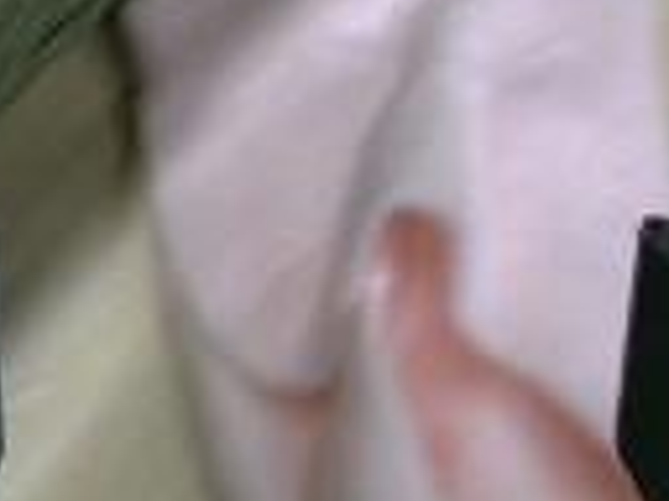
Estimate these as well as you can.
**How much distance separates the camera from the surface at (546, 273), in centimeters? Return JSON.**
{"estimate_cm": 19.4}

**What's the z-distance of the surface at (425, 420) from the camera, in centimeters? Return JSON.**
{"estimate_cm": 18.4}

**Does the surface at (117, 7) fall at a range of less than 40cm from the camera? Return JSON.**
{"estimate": true}

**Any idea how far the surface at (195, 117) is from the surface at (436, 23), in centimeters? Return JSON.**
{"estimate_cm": 4.6}

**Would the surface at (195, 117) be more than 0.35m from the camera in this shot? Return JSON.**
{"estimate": false}

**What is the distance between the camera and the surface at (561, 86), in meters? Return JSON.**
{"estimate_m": 0.203}

